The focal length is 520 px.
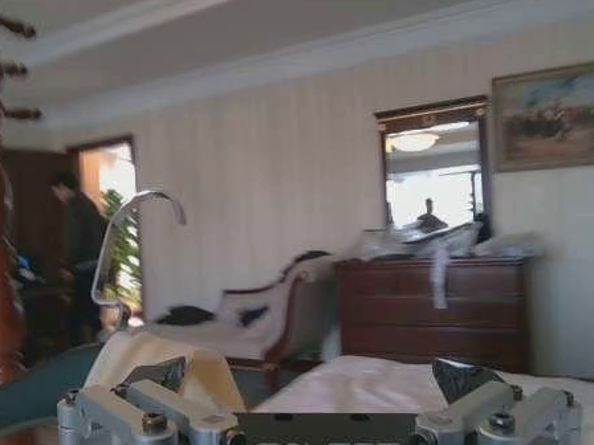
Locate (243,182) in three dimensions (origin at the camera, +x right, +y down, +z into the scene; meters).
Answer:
(-0.447, -0.332, 4.320)

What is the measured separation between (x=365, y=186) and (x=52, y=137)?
351.0cm

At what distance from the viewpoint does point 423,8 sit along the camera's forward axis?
3497 millimetres

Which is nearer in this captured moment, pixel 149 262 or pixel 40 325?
pixel 40 325

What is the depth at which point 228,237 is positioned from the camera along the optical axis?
4.385 meters

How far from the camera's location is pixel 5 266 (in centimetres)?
92.8

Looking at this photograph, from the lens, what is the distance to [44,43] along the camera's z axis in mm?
3831

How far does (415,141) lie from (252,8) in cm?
137.9

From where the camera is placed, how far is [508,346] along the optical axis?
2932 mm

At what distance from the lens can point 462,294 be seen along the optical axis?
304.6cm

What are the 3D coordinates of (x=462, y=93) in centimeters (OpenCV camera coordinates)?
(109.9, -86.1, 352.6)

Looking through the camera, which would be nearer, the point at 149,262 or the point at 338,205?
the point at 338,205

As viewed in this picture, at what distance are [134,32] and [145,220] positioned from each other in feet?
6.063

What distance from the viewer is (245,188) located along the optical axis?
14.128 ft

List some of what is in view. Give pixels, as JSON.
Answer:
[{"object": "cream-yellow clothes", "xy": [123, 358]}]

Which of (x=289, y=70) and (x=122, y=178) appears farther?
(x=122, y=178)

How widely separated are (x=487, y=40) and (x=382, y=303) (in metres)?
1.848

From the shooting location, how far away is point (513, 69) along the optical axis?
3379 millimetres
